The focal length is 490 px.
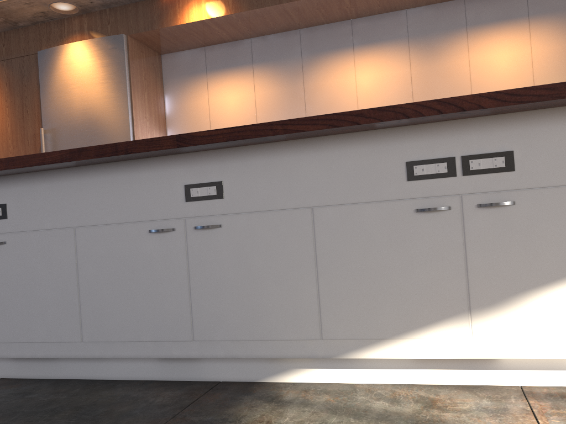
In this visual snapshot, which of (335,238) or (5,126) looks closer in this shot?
(335,238)

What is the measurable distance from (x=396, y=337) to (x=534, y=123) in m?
0.84

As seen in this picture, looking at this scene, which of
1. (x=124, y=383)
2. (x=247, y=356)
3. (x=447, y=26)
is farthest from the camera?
(x=447, y=26)

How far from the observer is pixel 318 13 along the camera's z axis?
167 inches

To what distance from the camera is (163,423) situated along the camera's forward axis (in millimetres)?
1548

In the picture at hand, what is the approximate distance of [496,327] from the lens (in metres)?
1.61

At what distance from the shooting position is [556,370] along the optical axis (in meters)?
1.62

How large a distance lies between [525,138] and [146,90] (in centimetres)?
389

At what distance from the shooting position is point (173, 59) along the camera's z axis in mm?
4894

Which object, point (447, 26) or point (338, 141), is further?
point (447, 26)

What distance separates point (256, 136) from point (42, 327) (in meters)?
1.28

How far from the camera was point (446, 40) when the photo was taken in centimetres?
419

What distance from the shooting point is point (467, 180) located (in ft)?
5.36

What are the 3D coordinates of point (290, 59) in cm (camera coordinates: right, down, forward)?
(-13, -152, 457)

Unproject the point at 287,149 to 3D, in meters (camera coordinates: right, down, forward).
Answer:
(-0.06, -0.27, 1.80)

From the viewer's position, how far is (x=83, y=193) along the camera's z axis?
6.70ft

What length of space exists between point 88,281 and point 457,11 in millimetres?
3689

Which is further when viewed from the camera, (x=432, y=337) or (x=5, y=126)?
(x=5, y=126)

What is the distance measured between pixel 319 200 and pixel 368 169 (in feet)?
0.68

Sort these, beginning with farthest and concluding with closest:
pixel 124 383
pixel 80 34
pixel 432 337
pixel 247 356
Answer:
pixel 80 34, pixel 124 383, pixel 247 356, pixel 432 337

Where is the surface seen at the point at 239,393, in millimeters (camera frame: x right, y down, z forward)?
(-236, 623, 1784)

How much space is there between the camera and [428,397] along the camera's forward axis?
160 centimetres

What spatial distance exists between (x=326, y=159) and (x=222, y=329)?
758mm
